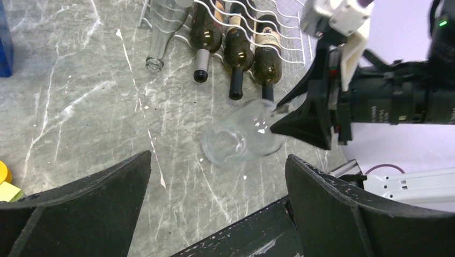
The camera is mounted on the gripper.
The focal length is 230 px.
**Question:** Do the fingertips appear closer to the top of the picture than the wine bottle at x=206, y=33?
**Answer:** No.

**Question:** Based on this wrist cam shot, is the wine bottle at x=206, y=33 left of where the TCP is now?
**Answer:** Yes.

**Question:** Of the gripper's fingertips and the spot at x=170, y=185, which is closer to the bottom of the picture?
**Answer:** The spot at x=170, y=185 is nearer the bottom of the picture than the gripper's fingertips.

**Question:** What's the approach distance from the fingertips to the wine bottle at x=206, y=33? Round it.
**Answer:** About 39 centimetres along the axis.

